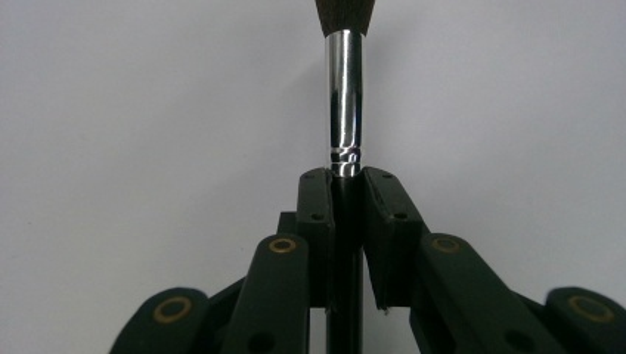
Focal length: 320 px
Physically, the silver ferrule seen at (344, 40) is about 1.6 inches in length.
